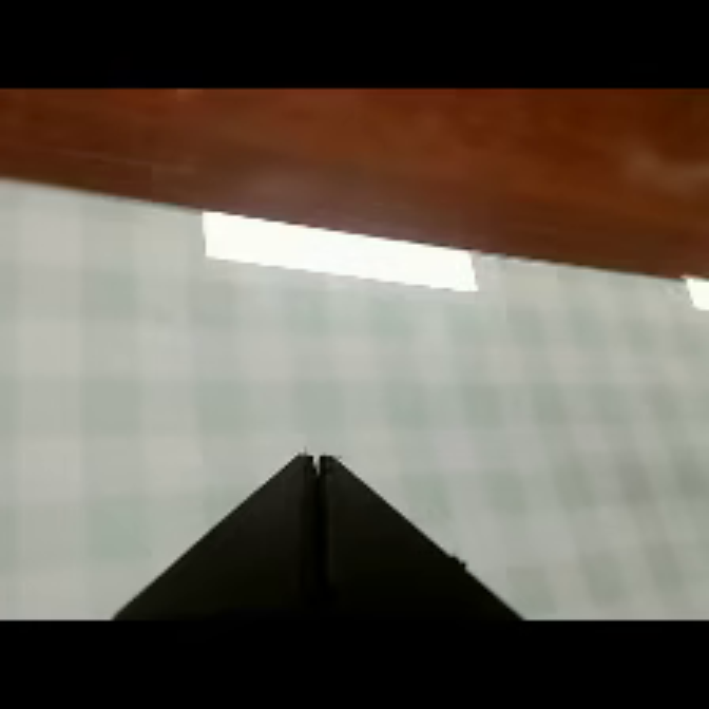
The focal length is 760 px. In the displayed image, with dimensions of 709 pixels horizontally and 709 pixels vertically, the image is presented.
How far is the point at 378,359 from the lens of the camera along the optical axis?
595 mm

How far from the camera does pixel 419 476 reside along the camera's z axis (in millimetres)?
571

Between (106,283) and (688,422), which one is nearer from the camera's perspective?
(106,283)

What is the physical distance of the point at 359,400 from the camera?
0.572 m

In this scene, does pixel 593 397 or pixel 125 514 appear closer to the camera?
pixel 125 514

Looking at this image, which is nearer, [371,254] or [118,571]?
[118,571]

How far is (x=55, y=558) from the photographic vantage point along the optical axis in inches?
17.20

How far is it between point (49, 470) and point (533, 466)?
1.238ft

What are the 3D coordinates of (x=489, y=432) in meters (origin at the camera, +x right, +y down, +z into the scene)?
(0.129, 0.053, 0.618)

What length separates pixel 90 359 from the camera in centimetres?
48.9

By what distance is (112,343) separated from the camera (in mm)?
501

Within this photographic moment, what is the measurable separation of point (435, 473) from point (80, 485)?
0.852 ft

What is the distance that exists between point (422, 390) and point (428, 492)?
0.082 meters

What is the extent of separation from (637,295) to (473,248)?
0.205 meters

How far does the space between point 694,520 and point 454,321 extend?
0.948 feet

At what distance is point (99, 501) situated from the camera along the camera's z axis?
46.0 cm

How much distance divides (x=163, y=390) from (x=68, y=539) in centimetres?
11.2

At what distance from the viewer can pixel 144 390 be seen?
496 mm

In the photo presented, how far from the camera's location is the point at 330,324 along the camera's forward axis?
587mm

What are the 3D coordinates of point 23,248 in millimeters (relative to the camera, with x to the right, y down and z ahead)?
(-201, -78, 498)

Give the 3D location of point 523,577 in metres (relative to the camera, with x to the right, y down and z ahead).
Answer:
(0.147, 0.161, 0.580)
